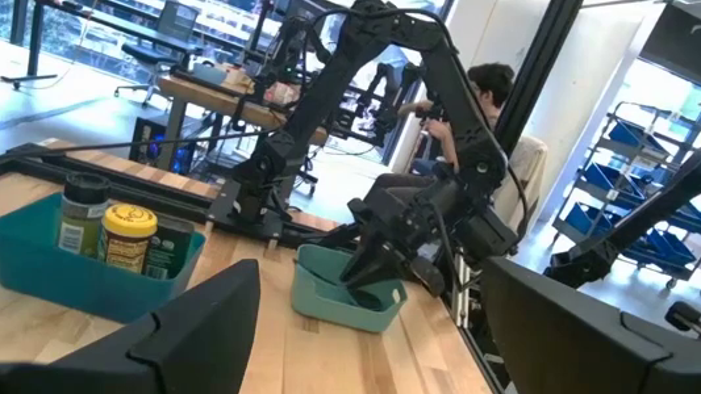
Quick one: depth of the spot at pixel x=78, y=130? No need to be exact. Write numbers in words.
Three hundred seven centimetres.
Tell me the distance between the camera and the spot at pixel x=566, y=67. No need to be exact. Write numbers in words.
Three hundred seventy-seven centimetres.
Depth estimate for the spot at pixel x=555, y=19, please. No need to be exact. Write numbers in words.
Sixty-five centimetres.
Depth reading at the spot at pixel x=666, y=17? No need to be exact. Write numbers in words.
Four hundred two centimetres.
